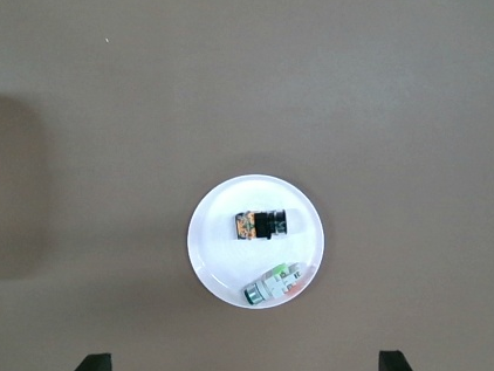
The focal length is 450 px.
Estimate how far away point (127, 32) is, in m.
0.600
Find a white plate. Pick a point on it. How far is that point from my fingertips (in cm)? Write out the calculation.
Where the fingertips would meet: pixel (245, 361), depth ≈ 16.4 cm
White plate: pixel (227, 263), depth ≈ 63.2 cm
Ahead = object depth - fingertip depth = 63.2 - 16.4 = 46.8 cm
Right of the fingertips ≈ -5.6 cm
Down from the fingertips ≈ 3.5 cm
Straight-line distance = √(ahead² + right² + down²) = √(46.8² + (-5.6)² + 3.5²) = 47.3 cm
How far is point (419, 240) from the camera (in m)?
0.631
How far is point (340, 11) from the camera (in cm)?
59.7
